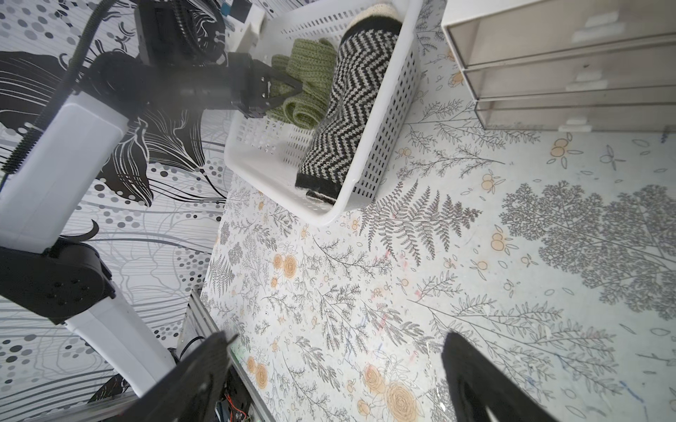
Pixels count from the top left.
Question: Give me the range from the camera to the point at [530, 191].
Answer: 228 millimetres

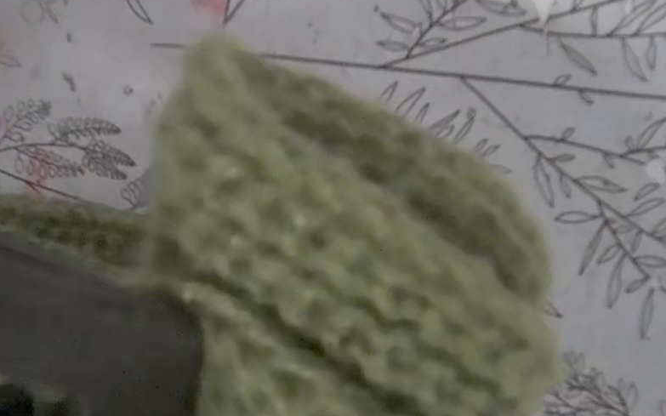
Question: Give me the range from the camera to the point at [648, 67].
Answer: 133 millimetres

